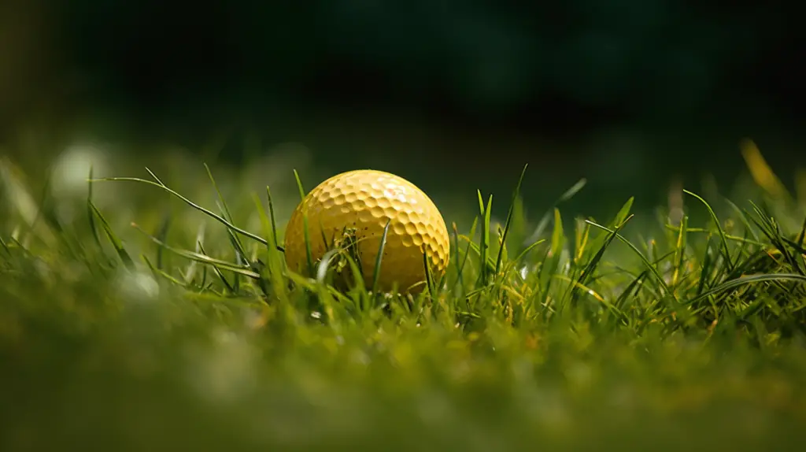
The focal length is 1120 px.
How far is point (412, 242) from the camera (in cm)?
29.5
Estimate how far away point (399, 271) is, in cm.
29.6
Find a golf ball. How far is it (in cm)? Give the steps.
Pixel: (368, 227)
Opposite edges: (294, 210), (449, 246)
Apparent span = √((449 − 294)² + (246 − 210)²) = 159 px
Physical span ≈ 4.2 cm
Depth = focal length × physical span ÷ apparent span = 1120 × 4.2 ÷ 159 = 29.6 cm
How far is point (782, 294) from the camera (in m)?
0.300
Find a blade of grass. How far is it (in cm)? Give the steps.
Pixel: (190, 204)
Opposite edges: (93, 179), (265, 239)
Apparent span = √((265 − 93)² + (239 − 179)²) = 182 px
Physical span ≈ 4.8 cm
Depth = focal length × physical span ÷ apparent span = 1120 × 4.8 ÷ 182 = 29.5 cm
